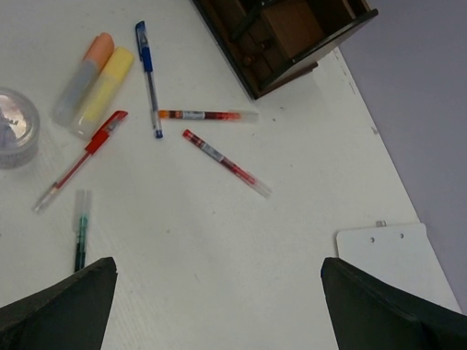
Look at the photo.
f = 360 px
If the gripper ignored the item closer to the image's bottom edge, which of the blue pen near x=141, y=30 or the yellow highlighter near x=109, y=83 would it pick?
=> the blue pen
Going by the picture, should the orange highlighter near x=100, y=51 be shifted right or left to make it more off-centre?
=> left
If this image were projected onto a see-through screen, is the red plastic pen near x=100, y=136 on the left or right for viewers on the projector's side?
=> left
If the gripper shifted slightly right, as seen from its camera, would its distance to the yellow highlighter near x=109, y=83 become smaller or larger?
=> larger
